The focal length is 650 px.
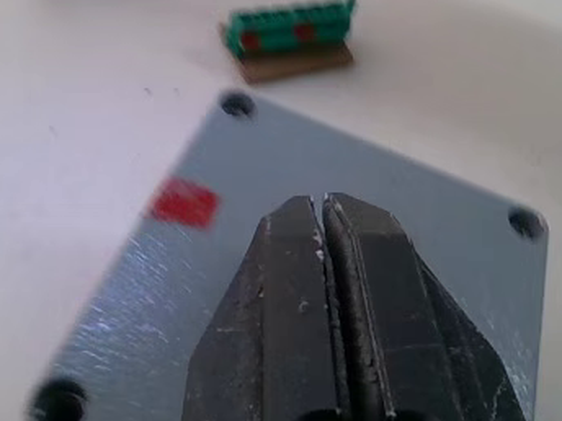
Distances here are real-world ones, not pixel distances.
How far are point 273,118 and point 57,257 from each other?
0.07m

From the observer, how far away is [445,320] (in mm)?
71

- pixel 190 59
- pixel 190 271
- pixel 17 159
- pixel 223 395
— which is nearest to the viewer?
pixel 223 395

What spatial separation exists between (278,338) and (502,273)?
75 mm

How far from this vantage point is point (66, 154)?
7.35 inches

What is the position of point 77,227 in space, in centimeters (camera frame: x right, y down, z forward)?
(-5.5, 0.4, 17.4)

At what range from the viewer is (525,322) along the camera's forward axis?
0.12m

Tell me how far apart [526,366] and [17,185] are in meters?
0.14

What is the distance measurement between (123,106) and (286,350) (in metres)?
0.15

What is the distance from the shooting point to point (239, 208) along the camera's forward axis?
124 millimetres

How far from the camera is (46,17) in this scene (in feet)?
0.71

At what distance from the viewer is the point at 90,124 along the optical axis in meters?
0.20

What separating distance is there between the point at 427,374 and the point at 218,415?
0.02 m

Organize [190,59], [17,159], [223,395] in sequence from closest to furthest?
[223,395]
[17,159]
[190,59]

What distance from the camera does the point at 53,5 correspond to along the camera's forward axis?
22.0 centimetres

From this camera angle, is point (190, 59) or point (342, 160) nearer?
point (342, 160)

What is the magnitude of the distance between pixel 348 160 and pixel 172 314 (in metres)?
0.05

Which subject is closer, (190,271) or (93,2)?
(190,271)

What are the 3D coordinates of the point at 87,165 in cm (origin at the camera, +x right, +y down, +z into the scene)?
(-5.7, -1.3, 18.6)

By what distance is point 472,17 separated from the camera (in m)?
0.28

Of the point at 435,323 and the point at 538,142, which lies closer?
the point at 435,323

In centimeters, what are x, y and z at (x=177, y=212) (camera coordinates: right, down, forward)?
(-1.9, 0.0, 11.9)

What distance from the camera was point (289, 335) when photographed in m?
0.07
